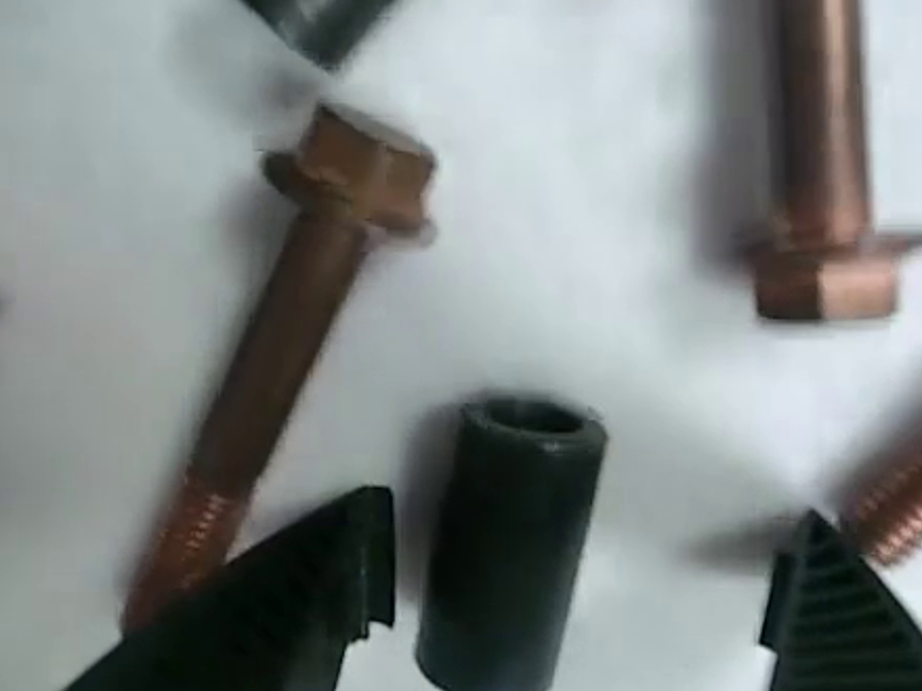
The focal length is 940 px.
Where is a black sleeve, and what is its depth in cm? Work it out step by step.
Pixel: (509, 547)
Edges: (433, 533), (579, 567)
Size in the image = √((579 - 433)² + (567 - 533)²) = 150 px
True size ≈ 1.8 cm
Depth = focal length × true size / size in the image = 940 × 1.8 / 150 = 11.3 cm
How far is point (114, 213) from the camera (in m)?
0.110
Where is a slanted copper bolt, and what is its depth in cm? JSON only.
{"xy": [274, 356], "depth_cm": 10.9}
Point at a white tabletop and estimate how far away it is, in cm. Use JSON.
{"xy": [633, 261], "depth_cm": 11.1}
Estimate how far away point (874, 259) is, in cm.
9.8
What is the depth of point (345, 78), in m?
0.106
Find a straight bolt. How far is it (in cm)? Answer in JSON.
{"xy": [820, 93], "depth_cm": 9.7}
